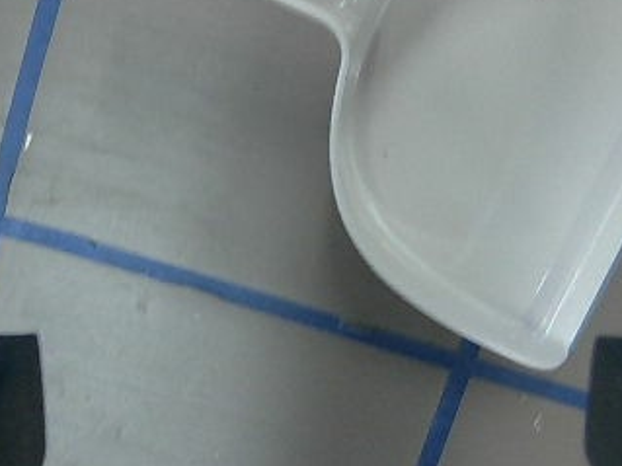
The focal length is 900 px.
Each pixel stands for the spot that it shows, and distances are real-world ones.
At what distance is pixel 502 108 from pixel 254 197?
122mm

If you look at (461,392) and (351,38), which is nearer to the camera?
(351,38)

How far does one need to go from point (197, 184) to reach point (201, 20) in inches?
3.02

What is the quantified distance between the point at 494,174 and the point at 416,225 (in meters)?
0.04

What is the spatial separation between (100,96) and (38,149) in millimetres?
39

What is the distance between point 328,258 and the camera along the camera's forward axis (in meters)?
0.43

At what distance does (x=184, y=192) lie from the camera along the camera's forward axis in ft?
1.39

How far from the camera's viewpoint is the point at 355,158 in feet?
1.38

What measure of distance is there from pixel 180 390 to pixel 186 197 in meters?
0.09

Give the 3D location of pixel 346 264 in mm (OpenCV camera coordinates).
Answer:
(16, 15, 432)

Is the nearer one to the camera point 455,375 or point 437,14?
point 437,14

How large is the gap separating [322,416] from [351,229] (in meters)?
0.09

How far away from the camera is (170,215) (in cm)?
42.4

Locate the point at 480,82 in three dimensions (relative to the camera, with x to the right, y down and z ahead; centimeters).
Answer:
(7.8, -6.9, 41.9)

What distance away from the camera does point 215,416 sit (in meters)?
0.44

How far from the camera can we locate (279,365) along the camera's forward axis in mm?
438

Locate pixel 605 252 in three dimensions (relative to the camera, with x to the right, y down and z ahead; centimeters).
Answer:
(13.6, 0.8, 43.3)

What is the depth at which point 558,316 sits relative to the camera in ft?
1.43

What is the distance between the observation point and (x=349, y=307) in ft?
1.43

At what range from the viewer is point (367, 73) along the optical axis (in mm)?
417
